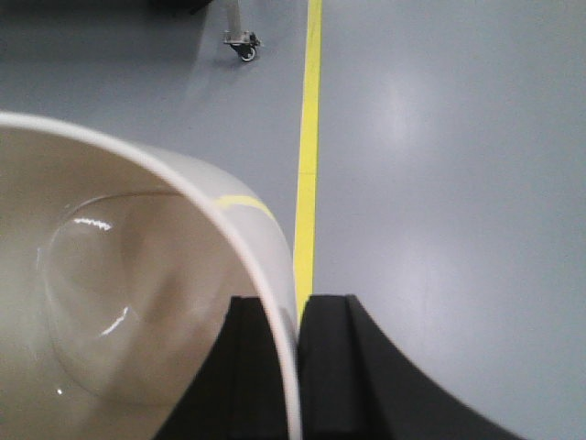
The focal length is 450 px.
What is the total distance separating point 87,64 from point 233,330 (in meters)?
1.997

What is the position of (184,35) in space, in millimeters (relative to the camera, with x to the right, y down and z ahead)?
(-455, -714, 1916)

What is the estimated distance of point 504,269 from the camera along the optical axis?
3.800ft

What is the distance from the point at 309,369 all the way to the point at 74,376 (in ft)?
0.486

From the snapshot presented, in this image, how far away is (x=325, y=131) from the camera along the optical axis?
4.962 feet

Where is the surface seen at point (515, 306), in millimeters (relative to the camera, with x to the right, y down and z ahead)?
(532, 244, 1095)

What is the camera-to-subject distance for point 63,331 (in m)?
0.199

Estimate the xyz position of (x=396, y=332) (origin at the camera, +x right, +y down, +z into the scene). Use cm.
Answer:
(24.4, 30.1, 107.5)

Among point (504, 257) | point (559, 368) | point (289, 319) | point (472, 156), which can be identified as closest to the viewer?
point (289, 319)

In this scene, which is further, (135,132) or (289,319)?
(135,132)

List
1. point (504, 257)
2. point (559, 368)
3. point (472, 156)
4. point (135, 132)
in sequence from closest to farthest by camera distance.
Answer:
point (559, 368)
point (504, 257)
point (472, 156)
point (135, 132)

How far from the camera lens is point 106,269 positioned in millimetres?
204

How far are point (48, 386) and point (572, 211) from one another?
138.2 centimetres

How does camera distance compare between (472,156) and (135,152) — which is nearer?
(135,152)

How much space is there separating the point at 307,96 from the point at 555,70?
0.905 metres

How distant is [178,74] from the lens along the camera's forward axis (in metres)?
1.750

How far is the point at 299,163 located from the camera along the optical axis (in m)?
1.421

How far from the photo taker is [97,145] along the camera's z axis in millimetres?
138

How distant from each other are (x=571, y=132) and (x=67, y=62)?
1.874 metres

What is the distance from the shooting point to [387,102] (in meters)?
1.591

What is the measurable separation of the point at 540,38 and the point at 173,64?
1.438 meters

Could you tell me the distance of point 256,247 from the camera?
119 mm
